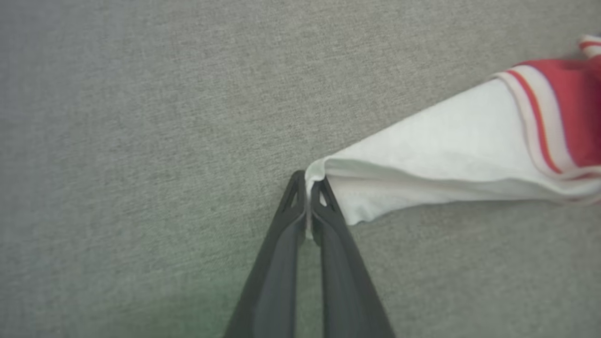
Tell me which of point (274, 88) and point (165, 277) is more distant from the lens. Reply in plain English.
=> Seen from the camera, of point (274, 88) and point (165, 277) the further one is point (274, 88).
How much distance separates the camera from point (51, 215)? Reply in plain English.
=> As far as I can tell, point (51, 215) is 94 millimetres from the camera.
If I'm looking through this camera, how far away is point (533, 71)? Reply in plain English.
=> The distance between the lens and point (533, 71) is 111 millimetres.
what depth is point (483, 188) at
Reply in plain English.
=> Point (483, 188) appears at a camera distance of 101 millimetres.
